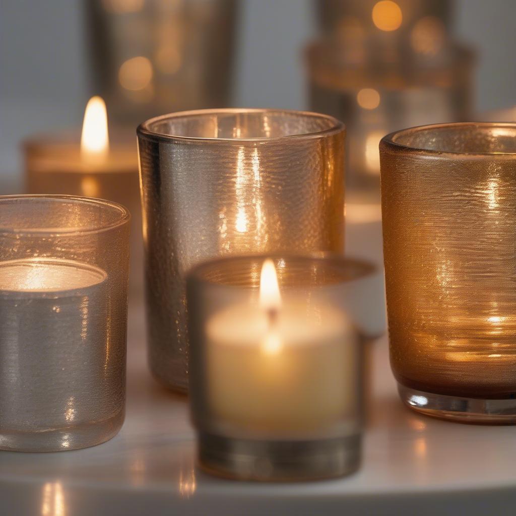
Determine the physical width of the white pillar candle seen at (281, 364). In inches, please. I'd put it at 1.8 in.
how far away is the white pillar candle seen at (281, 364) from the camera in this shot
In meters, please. Roughly 0.446 m.
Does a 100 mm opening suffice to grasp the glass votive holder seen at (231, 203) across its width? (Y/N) Y
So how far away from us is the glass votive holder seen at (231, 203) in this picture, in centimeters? 51.8 cm, roughly.
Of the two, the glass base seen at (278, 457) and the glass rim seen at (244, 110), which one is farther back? I think the glass rim.
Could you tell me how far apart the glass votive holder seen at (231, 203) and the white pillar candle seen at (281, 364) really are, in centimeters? It comes to 8.9 cm.
